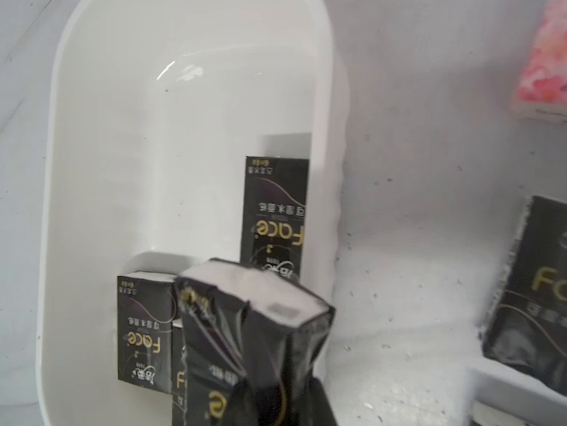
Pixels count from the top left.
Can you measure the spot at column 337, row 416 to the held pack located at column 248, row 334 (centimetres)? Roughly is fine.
14 cm
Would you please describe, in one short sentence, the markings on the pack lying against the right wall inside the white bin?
It has gold "Face" lettering, smaller pale characters and a thin curved line on a dark background.
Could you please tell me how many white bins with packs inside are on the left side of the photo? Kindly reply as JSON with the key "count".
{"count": 1}
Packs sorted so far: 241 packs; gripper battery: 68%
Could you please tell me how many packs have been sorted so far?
241 packs
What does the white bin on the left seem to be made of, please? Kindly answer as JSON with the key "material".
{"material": "plastic"}
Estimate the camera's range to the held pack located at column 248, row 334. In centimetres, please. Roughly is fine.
8 cm
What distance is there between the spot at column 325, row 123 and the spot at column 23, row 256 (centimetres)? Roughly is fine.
32 cm
